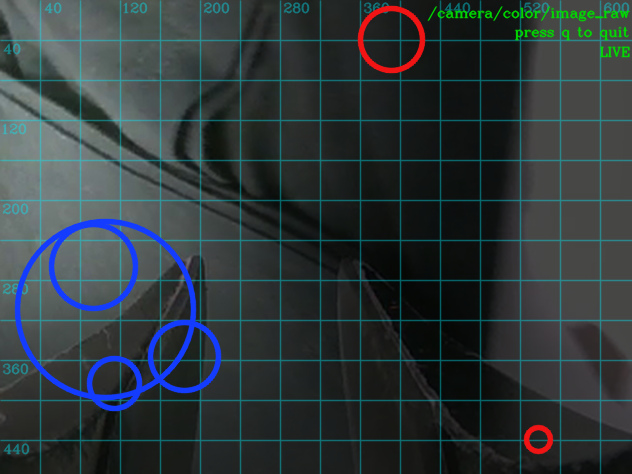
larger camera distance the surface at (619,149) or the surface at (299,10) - the surface at (299,10)
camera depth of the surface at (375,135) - 135 mm
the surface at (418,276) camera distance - 143 mm
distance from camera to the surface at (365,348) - 110 mm
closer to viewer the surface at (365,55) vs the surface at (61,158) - the surface at (365,55)
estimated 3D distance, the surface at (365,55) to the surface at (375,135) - 14 mm
